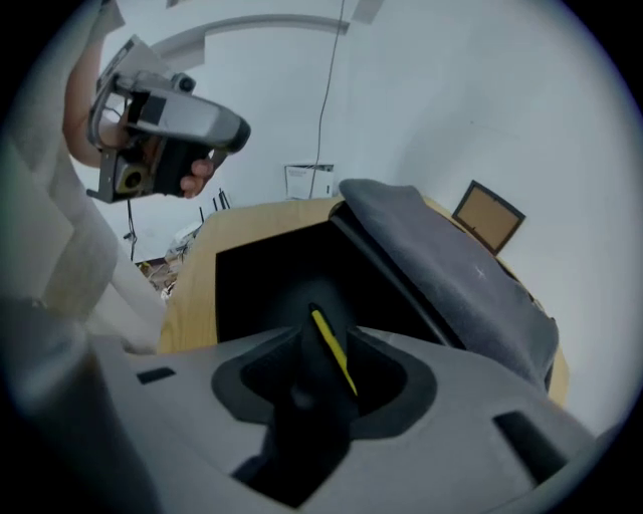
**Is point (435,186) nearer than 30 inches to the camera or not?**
Yes.

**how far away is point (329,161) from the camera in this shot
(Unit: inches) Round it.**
32 inches.

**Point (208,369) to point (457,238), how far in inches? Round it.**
8 inches.

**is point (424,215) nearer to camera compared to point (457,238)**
No.

